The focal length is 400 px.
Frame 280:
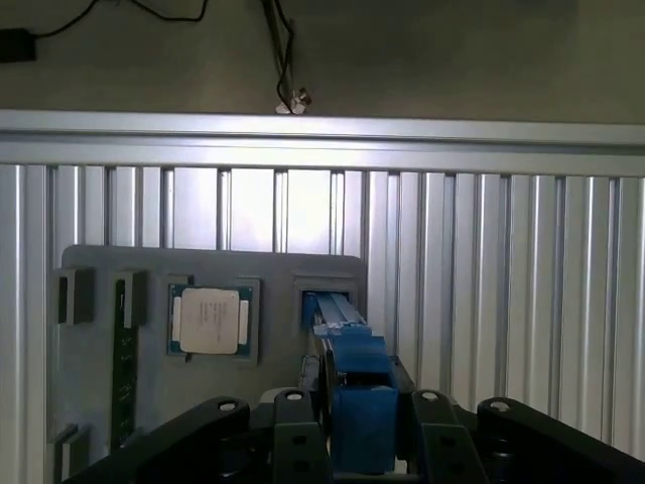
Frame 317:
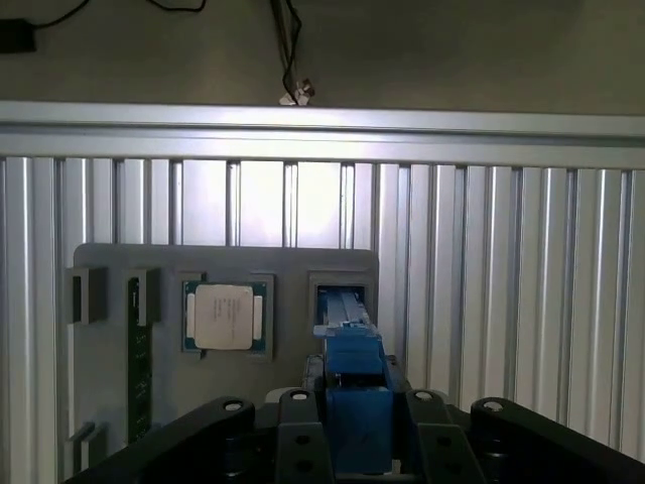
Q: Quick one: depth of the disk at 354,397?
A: It's roughly 11.3 centimetres from the lens.
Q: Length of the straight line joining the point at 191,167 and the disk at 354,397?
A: My estimate is 21.2 centimetres.
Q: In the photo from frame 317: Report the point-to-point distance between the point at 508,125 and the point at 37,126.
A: I'd say 32.6 centimetres.
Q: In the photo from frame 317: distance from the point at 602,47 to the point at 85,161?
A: Looks like 134.1 centimetres.
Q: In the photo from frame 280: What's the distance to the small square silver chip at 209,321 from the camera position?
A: Roughly 25.6 centimetres from the viewpoint.
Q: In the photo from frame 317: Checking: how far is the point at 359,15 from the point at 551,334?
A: Around 103.8 centimetres, point to point.
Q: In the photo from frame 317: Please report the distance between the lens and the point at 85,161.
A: Maybe 27.1 centimetres.
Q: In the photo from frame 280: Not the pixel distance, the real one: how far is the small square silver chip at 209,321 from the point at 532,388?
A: About 23.5 centimetres apart.
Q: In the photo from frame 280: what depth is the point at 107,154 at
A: It's 27.3 centimetres away.
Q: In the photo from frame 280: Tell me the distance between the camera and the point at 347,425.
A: 11.0 centimetres.
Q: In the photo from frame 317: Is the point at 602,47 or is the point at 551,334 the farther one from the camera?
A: The point at 602,47 is more distant.
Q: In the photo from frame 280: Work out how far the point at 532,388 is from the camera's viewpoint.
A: That's 28.6 centimetres.
